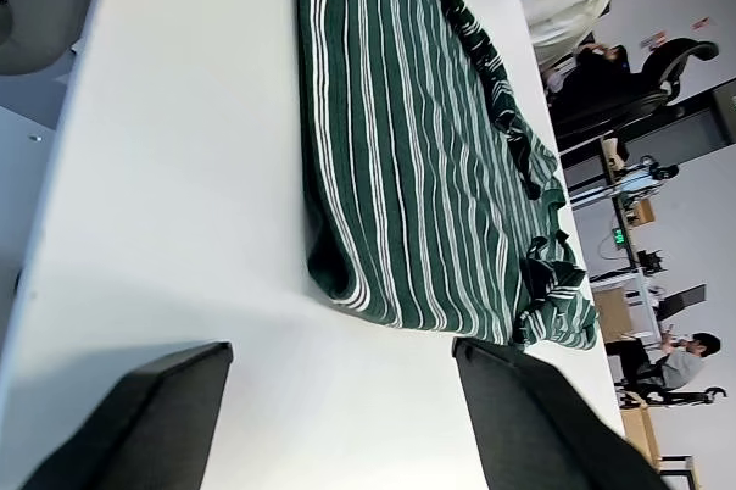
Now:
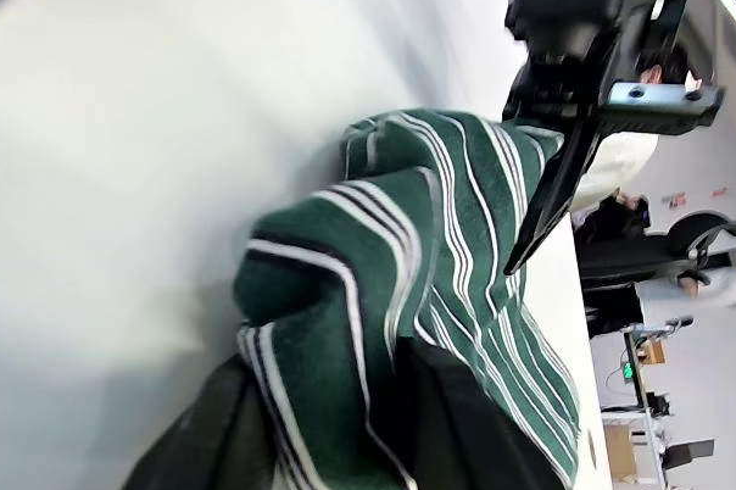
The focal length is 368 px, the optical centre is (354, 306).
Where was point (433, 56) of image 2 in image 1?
out of view
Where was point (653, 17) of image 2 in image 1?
out of view
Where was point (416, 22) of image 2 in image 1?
out of view
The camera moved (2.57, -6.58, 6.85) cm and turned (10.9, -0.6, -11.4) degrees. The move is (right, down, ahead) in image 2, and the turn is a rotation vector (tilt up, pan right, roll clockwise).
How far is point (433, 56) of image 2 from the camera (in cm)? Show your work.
Match in image 1: out of view, so can't triangulate
Depth ≈ 24.3 cm
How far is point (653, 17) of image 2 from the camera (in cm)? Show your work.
Match in image 1: out of view, so can't triangulate
Depth ≈ 18.3 cm
